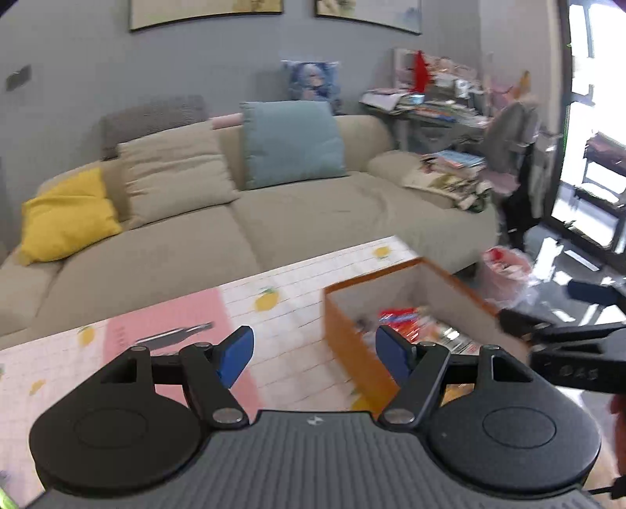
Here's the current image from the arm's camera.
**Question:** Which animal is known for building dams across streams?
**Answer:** The beaver

**Question:** Find the depth of the spot at pixel (74, 165). [cm] Answer in a sentence.
**Answer:** The depth of the spot at pixel (74, 165) is 102.3 cm.

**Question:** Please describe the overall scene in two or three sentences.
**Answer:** A dark gripper with blue-tipped jaws reaches over a table covered by a patterned cloth, on which an open box and a slender dark item rest. Behind the table is a beige sofa with several cushions, and a cluttered desk stands near a bright glass door. A second dark gripper is partly visible at the right.

**Question:** At what distance from the camera does the box at (352, 345) appear? [cm] Answer in a sentence.
**Answer:** The photo places the box at (352, 345) at a depth of 37.5 cm.

**Question:** Camera distance of the spot at pixel (313, 152)? [cm] Answer in a sentence.
**Answer:** In camera coordinates, the spot at pixel (313, 152) has a depth of 121.1 cm.

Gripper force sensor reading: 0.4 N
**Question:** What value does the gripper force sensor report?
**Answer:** 0.4 N

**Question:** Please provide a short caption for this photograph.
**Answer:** Robot gripper before a living room table

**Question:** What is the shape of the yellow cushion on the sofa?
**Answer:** Roughly square

